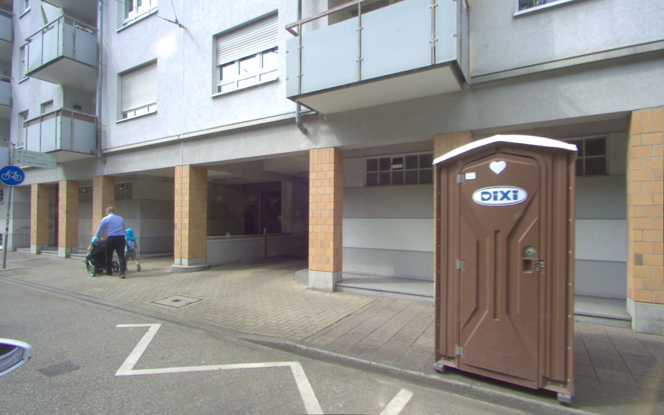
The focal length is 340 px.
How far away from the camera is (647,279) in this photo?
4.38 meters

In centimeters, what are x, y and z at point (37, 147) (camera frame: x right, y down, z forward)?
(-970, -211, 1119)

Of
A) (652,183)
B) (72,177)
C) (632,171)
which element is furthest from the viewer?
(72,177)

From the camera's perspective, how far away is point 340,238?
6975mm

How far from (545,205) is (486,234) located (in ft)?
1.71

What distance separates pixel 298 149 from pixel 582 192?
5365 mm

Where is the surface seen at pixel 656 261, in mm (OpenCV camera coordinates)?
(4119, 585, 4316)

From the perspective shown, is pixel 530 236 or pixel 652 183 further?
pixel 652 183

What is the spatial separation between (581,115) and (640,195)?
126 cm

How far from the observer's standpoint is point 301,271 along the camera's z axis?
8.18m

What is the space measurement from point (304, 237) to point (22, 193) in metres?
13.4

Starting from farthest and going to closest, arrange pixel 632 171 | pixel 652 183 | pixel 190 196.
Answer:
pixel 190 196 → pixel 632 171 → pixel 652 183

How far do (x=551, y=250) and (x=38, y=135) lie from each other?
14908 mm

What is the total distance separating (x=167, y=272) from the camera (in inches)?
354

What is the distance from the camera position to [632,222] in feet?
17.4

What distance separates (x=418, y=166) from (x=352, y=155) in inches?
64.2

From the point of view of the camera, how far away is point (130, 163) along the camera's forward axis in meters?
10.6

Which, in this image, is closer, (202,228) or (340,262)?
(340,262)

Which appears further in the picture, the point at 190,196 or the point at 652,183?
the point at 190,196

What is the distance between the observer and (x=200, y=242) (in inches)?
369

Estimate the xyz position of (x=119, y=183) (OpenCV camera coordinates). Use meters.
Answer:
(-8.52, -1.16, 13.57)

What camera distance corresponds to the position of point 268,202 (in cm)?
1849

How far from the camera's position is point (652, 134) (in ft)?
14.3
